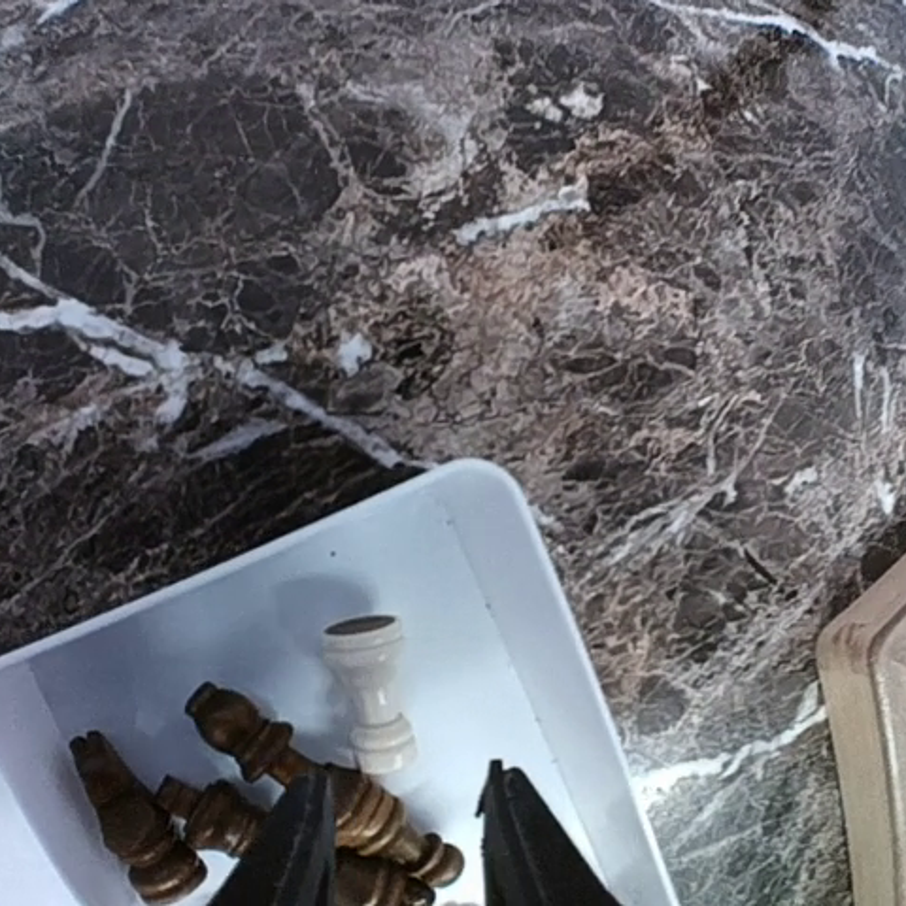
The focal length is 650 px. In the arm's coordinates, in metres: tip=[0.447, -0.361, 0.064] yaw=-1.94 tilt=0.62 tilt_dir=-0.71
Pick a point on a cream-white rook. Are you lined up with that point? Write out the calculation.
Cream-white rook: at (361, 650)
Going straight down, the gripper lands at: (374, 749)
Gap right in the image: about -0.003 m
Gap up in the image: about 0.021 m
Image right, in the arm's axes = (cos(yaw), sin(yaw)) = (cos(-1.94), sin(-1.94)) = (-0.361, -0.933)
Image up, in the arm's axes = (-sin(yaw), cos(yaw)) = (0.933, -0.361)
Move = gap right * image right + gap up * image up = -0.003 * (-0.361, -0.933) + 0.021 * (0.933, -0.361) = (0.021, -0.005) m
New position = tip + move = (0.447, -0.361) + (0.021, -0.005) = (0.468, -0.366) m
Distance to move = sqrt(0.021^2 + (-0.005)^2) = 0.022 m
Lined up (within 0.02 m)? 0.022 >= 0.02, so no
